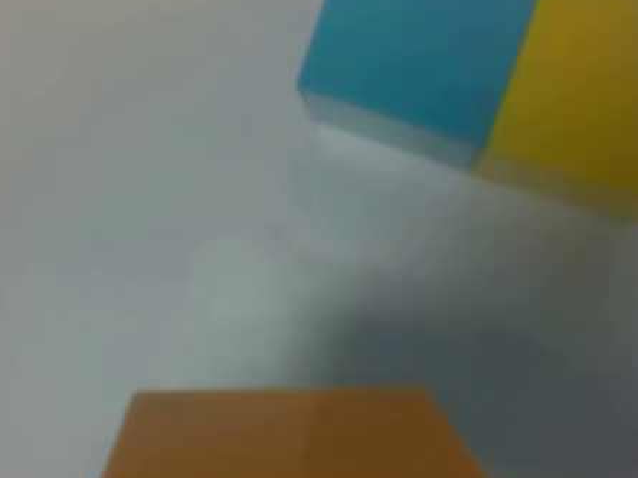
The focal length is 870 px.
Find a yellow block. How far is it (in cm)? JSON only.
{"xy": [596, 128], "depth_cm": 17.5}
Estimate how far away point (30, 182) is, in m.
0.237
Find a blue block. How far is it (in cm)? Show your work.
Location: (418, 42)
Endpoints: (323, 7), (511, 67)
Apparent size = √((511 - 323)² + (67 - 7)²) = 197 px
Real size ≈ 4.0 cm
Distance = focal length × real size / apparent size = 870 × 4.0 / 197 = 17.7 cm
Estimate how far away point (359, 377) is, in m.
0.222
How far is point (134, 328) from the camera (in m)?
0.232
